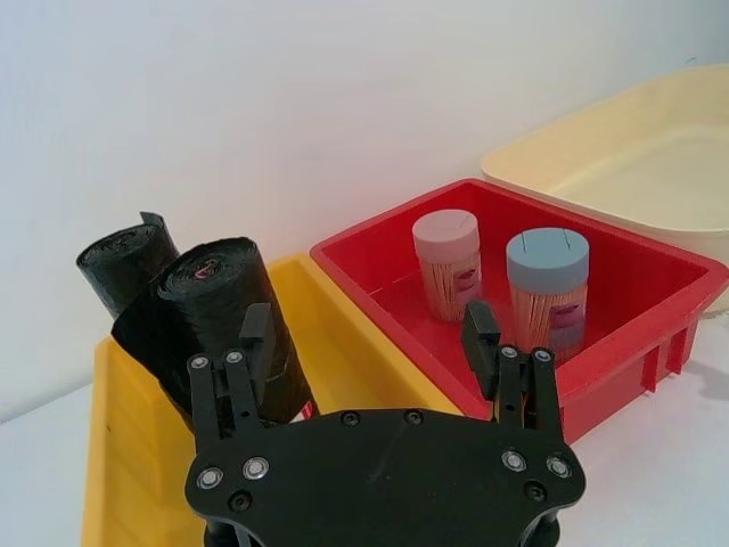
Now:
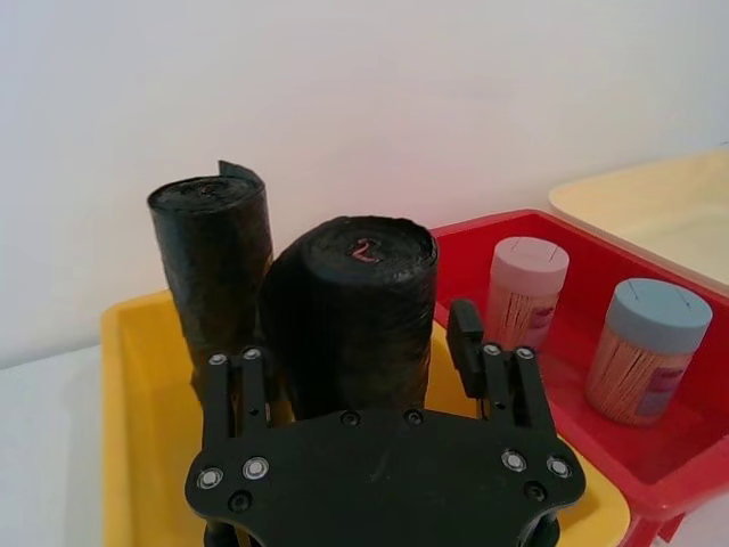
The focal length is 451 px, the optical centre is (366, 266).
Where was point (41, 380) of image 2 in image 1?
[62, 415]
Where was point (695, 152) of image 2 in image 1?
[638, 81]
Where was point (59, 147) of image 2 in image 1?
[26, 226]
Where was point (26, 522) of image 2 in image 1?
[56, 524]
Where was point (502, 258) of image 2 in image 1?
[417, 235]
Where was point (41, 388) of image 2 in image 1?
[62, 421]
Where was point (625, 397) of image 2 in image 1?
[538, 338]
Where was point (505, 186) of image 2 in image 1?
[442, 161]
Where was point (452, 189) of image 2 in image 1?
[389, 177]
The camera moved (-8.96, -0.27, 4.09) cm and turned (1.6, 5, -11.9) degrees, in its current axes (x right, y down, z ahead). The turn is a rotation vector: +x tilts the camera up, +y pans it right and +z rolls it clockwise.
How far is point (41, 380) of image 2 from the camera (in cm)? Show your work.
Match in image 1: (62, 415)
Lens distortion: small
Corrected for the turn = (62, 415) rotated by (-1.6, -5, 11.9) degrees = (-30, 364)
Disparity in x = -30 - 41 = -71 px
Pixels from centre = -30 - 366 = -396 px
Depth = (focal length * move right - pixels from centre * move ahead) / disparity = (451 * (-8.96) - (-396) * 4.09) / (-71) = (-4040.96 - (-1619.64)) / (-71) = -2421.32 / (-71) = 34.1 cm
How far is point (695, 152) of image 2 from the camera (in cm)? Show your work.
Match in image 1: (638, 81)
Lens distortion: small
Corrected for the turn = (638, 81) rotated by (-1.6, -5, 11.9) degrees = (613, 157)
Disparity in x = 613 - 695 = -82 px
Pixels from centre = 613 - 366 = 247 px
Depth = (focal length * move right - pixels from centre * move ahead) / disparity = (451 * (-8.96) - 247 * 4.09) / (-82) = (-4040.96 - 1010.23) / (-82) = -5051.19 / (-82) = 61.6 cm
